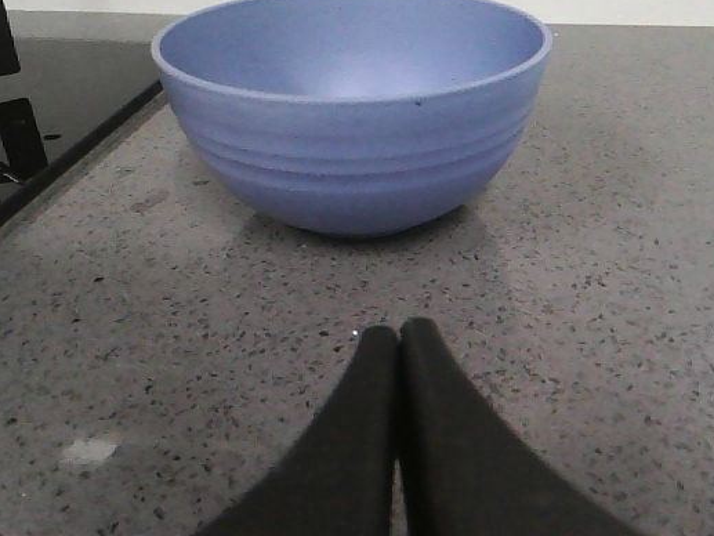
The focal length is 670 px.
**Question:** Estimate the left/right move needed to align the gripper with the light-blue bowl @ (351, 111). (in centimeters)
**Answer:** Left 1.4cm

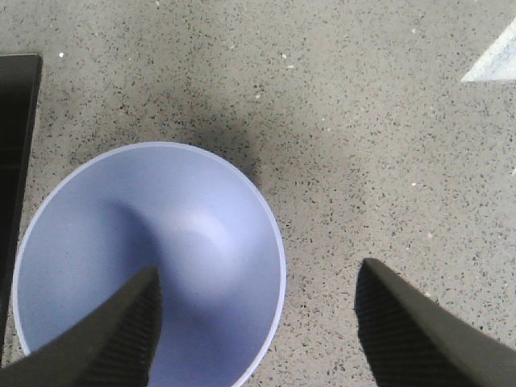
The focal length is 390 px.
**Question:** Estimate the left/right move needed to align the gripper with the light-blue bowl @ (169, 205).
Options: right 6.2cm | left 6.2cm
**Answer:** left 6.2cm

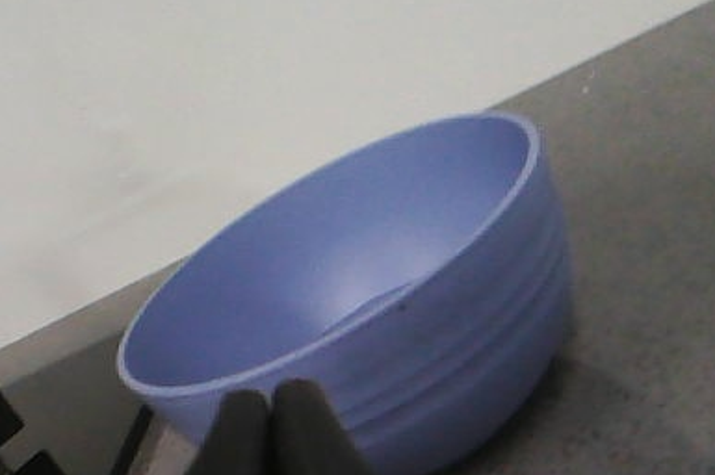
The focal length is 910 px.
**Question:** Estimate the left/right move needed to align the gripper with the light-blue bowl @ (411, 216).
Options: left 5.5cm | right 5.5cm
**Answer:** right 5.5cm

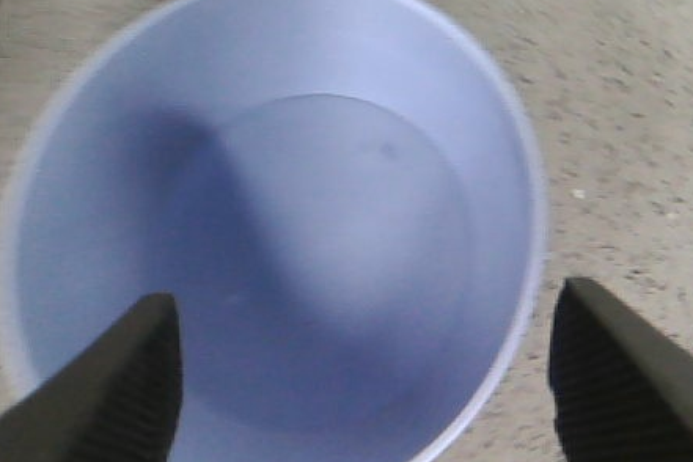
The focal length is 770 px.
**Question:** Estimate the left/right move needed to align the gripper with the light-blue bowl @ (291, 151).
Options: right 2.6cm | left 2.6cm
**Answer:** left 2.6cm

